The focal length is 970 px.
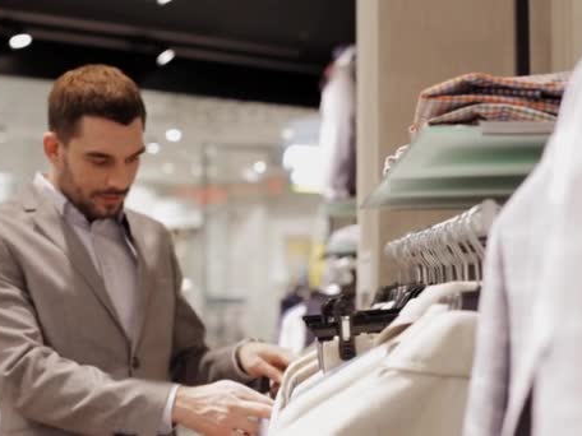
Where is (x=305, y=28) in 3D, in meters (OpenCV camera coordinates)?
(0.09, -1.17, 5.99)

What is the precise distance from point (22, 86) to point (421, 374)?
18.6 feet

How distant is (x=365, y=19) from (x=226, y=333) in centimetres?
529

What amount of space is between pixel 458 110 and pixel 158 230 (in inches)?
42.8

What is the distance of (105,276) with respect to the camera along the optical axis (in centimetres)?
216

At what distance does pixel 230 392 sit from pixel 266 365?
0.34m

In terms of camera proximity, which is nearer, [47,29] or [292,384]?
[292,384]

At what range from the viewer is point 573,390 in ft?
2.34

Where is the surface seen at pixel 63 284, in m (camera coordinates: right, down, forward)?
(-0.48, 0.14, 2.02)

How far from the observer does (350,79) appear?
174 inches

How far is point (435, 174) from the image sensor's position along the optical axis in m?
1.85

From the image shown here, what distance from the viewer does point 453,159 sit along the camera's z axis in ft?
5.48

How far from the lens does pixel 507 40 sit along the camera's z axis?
98.7 inches

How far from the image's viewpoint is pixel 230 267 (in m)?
8.00

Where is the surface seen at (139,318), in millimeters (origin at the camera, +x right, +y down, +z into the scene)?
(-332, 220, 2120)

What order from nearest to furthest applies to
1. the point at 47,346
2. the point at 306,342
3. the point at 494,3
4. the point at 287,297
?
the point at 47,346 → the point at 494,3 → the point at 306,342 → the point at 287,297

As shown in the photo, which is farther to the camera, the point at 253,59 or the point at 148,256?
the point at 253,59

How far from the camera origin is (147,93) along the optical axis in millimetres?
6432

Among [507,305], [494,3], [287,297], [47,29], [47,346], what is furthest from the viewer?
[47,29]

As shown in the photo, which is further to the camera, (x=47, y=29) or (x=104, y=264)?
(x=47, y=29)

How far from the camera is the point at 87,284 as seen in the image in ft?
6.70

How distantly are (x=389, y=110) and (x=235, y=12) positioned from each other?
324 cm

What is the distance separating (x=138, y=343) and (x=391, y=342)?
1.04 metres
